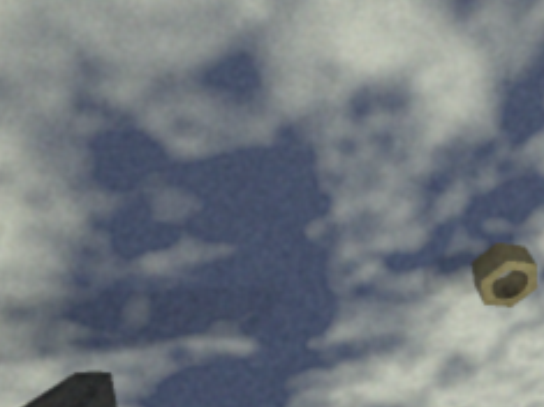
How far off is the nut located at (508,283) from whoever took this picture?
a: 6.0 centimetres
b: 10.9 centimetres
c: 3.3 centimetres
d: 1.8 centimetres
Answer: b
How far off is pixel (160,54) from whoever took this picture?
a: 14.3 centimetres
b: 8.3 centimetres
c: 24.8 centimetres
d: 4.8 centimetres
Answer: b
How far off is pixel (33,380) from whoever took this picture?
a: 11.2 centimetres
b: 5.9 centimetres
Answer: a
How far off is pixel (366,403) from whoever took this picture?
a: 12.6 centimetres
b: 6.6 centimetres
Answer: a
